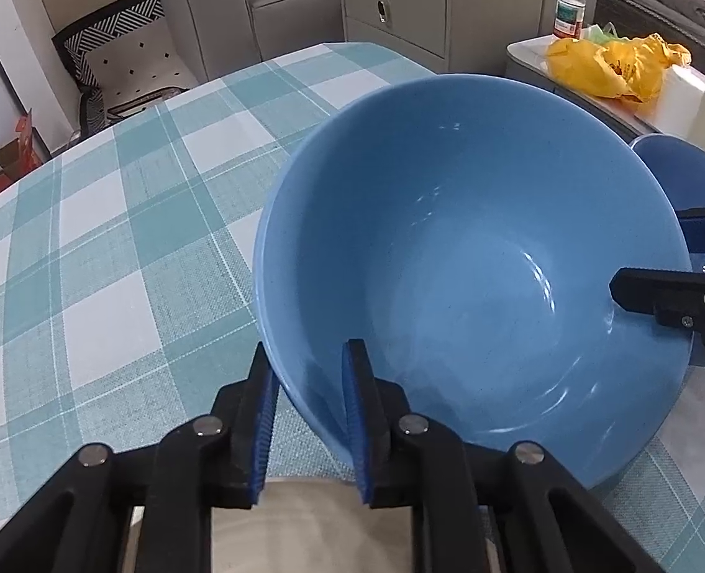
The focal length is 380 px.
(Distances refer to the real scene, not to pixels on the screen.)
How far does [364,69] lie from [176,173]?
0.821ft

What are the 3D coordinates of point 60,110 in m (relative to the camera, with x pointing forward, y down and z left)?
(0.945, -0.609, 1.024)

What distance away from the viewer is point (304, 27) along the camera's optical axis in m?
1.020

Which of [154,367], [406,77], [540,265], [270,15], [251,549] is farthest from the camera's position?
[270,15]

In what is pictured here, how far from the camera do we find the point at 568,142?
0.497ft

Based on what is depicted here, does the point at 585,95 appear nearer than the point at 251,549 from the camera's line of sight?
No

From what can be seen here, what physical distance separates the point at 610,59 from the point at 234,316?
2.677ft

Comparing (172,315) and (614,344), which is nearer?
(614,344)

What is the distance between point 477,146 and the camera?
0.173 metres

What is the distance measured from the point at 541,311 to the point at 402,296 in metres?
0.076

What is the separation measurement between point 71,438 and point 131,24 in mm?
1829

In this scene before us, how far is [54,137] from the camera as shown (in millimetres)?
996

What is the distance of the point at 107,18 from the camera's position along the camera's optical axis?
1.111 meters

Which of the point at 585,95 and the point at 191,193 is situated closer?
the point at 191,193

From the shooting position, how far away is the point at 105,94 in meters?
1.372

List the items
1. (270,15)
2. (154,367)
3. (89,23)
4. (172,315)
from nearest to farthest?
(154,367) < (172,315) < (270,15) < (89,23)

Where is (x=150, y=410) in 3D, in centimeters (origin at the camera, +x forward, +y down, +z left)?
(19.5, 7.6, 11.7)

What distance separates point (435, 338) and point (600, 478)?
0.111 metres

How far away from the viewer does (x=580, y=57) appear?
0.464m

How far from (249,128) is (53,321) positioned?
0.833 ft

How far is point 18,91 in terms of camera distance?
781 millimetres

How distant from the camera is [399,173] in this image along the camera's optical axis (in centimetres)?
17.5

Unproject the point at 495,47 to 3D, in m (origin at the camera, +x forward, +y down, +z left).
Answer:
(0.711, -0.537, -0.348)
